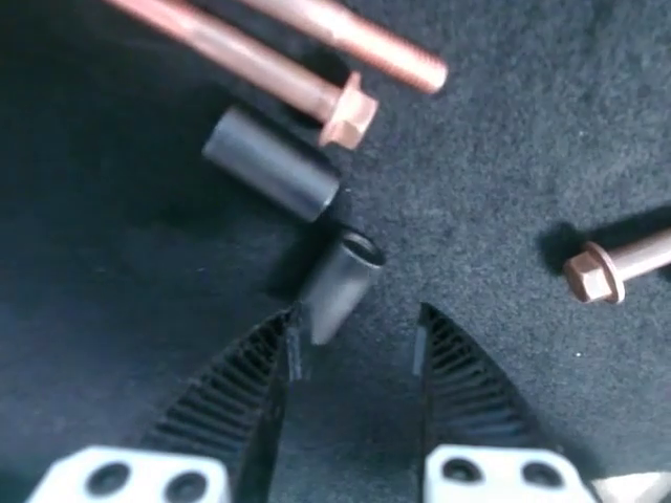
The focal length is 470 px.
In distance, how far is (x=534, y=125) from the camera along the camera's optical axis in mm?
134

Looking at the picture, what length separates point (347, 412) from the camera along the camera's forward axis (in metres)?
0.190

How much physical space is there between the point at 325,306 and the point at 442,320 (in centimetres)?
4.2

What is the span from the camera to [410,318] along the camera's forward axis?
0.548ft

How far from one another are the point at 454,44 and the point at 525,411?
0.091 m

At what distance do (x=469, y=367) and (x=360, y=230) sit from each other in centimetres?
6.0

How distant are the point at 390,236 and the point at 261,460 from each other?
79 mm

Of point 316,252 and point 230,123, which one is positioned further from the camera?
point 316,252

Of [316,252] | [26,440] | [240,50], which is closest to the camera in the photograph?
[240,50]

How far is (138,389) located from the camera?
0.190 metres

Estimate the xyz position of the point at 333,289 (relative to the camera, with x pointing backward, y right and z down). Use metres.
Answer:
(-0.150, 0.001, 0.014)

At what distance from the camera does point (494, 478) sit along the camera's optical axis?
0.245ft

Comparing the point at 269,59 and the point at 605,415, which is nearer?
the point at 269,59

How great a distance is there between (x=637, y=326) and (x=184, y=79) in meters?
0.166

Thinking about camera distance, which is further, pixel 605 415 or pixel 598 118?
pixel 605 415

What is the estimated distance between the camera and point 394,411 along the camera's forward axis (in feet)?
0.618

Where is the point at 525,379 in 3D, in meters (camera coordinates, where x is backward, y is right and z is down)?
(-0.176, 0.072, 0.050)

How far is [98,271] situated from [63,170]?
3.6 cm

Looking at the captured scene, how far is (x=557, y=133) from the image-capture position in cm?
13.5

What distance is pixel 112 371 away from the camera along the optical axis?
18.6 centimetres

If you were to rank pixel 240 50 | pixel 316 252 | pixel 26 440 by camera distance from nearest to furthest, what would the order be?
pixel 240 50 < pixel 316 252 < pixel 26 440

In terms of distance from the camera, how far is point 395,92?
0.132m

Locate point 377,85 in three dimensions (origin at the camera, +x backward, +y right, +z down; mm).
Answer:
(-132, 13, -44)
